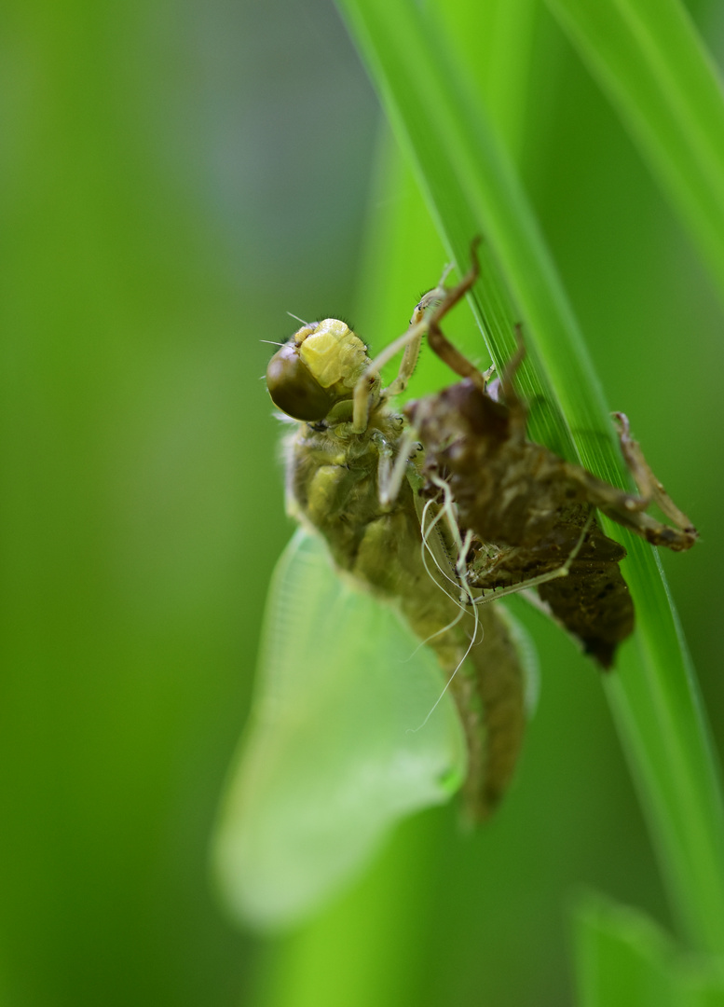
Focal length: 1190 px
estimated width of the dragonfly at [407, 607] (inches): 0.9
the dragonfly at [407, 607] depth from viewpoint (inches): 3.2
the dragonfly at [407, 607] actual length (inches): 1.8
